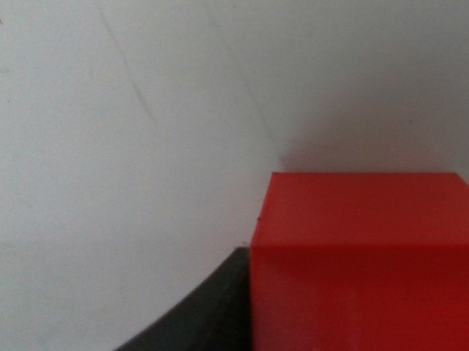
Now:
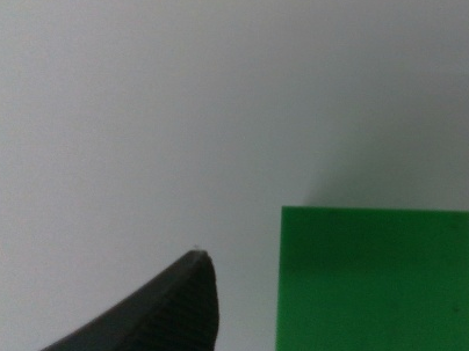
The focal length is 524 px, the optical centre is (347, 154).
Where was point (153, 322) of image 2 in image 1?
on the gripper
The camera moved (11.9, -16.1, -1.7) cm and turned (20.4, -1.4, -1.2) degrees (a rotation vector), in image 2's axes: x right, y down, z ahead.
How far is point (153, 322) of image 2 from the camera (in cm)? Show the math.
In image 1: it moves with the camera, so can't triangulate
Depth ≈ 8.5 cm
